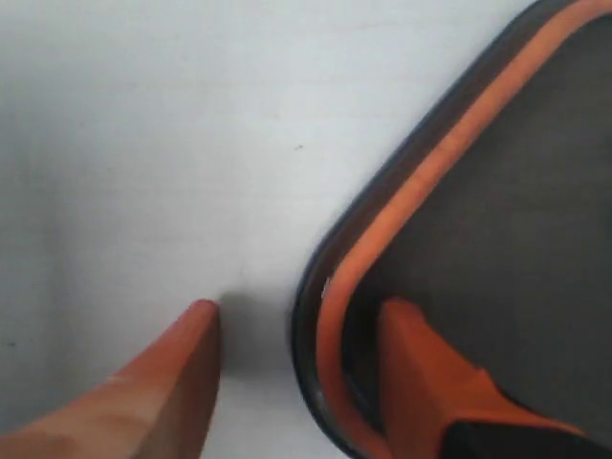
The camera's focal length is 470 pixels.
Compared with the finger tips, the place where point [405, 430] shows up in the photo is lower.
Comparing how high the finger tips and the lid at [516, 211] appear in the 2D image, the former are lower.
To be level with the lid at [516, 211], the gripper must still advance 2.2 centimeters.
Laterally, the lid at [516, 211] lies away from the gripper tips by 6.0 centimeters to the right.
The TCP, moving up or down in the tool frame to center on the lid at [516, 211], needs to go 2.5 centimeters up.
